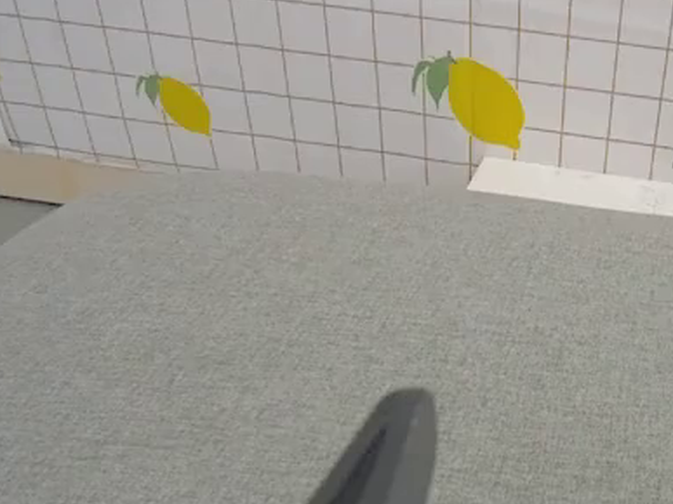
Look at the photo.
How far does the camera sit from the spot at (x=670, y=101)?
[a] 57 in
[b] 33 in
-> b
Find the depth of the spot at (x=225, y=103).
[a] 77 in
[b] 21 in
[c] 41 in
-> c
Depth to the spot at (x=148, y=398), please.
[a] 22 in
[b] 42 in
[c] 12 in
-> c
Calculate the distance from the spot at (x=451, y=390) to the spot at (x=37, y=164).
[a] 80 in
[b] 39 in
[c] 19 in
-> b
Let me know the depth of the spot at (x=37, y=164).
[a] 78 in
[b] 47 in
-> b
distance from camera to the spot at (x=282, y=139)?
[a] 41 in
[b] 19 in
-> a
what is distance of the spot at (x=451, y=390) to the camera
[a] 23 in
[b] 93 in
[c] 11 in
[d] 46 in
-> c
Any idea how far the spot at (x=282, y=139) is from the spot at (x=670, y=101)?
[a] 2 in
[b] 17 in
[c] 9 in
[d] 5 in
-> b
